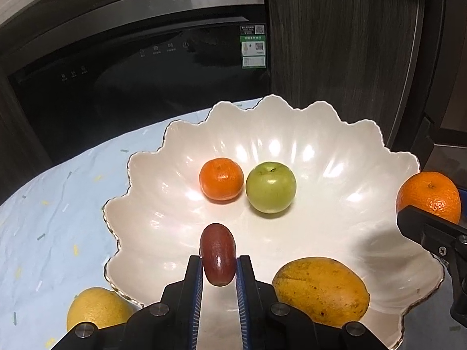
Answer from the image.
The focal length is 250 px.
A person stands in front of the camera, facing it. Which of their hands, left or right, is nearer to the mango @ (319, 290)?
left
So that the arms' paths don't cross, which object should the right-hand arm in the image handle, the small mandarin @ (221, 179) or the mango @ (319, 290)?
the mango
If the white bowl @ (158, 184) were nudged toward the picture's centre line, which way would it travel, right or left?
right
